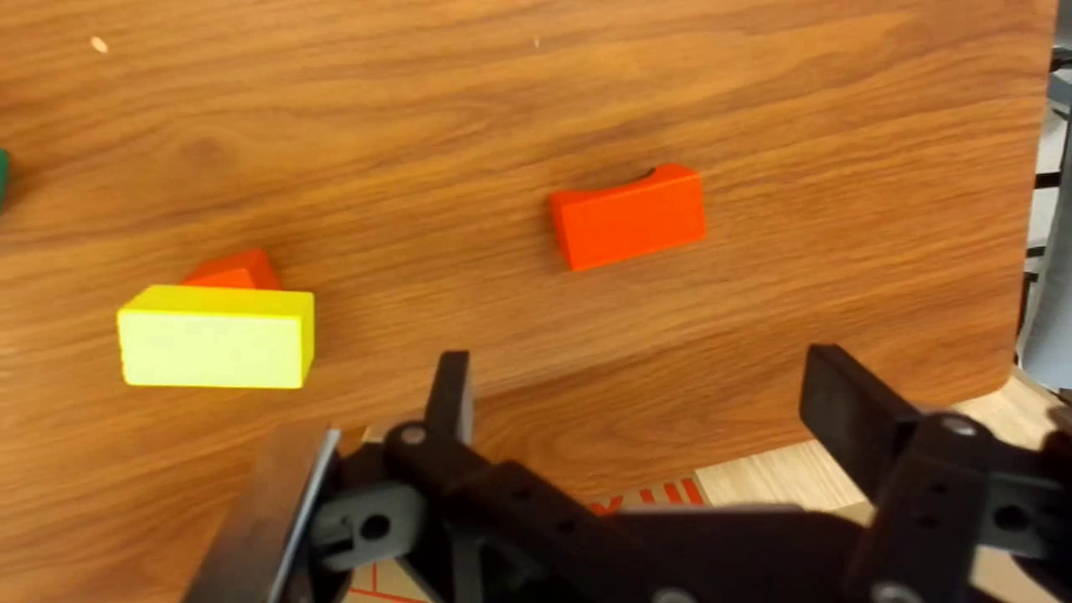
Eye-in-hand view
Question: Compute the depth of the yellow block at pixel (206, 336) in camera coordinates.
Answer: Around 0.214 metres.

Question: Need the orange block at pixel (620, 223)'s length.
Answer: Around 0.060 metres.

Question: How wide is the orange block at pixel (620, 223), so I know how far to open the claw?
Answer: Around 0.029 metres.

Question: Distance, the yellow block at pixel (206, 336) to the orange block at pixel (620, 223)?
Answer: Around 0.159 metres.

